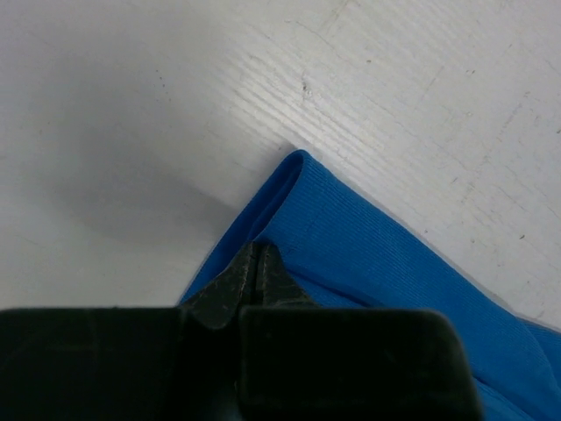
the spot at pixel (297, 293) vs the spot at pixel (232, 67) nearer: The spot at pixel (297, 293).
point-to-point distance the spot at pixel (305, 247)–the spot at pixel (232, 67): 8.7 centimetres.
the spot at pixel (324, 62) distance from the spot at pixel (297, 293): 10.6 centimetres.
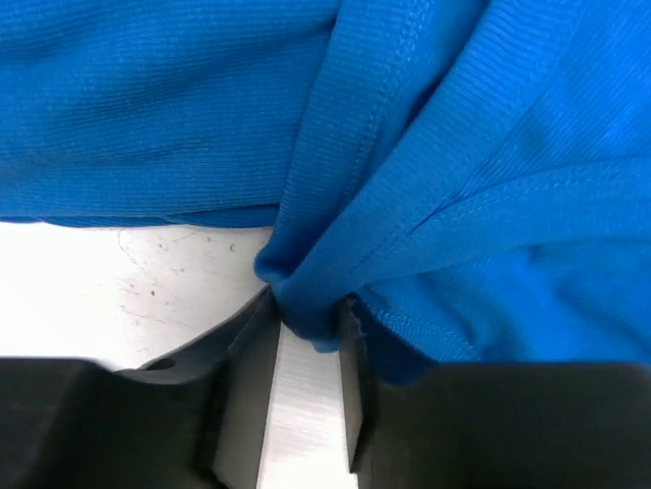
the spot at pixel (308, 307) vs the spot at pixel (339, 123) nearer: The spot at pixel (339, 123).
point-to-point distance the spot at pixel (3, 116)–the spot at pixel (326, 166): 9.1 centimetres.
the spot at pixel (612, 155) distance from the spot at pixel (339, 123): 7.7 centimetres.
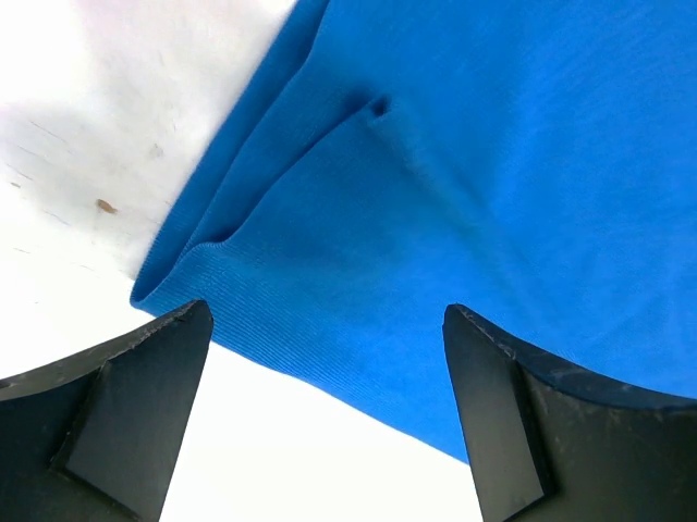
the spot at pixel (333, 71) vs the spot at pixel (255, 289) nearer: The spot at pixel (333, 71).
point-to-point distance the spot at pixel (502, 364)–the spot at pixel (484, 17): 11.4 centimetres.
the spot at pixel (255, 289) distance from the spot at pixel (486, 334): 10.0 centimetres.
